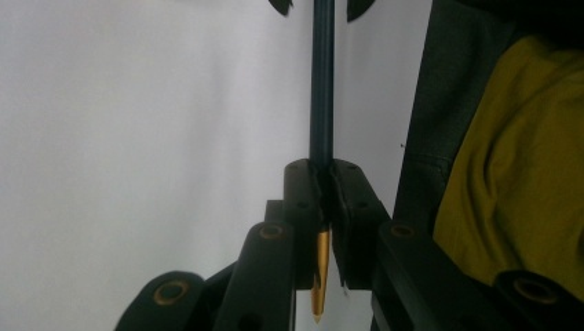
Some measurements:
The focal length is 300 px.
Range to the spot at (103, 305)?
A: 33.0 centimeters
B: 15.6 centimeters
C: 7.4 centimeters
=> B
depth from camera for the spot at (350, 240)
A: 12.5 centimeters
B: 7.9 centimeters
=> B
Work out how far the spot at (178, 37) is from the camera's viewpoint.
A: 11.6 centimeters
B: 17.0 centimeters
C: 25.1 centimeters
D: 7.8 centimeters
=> B
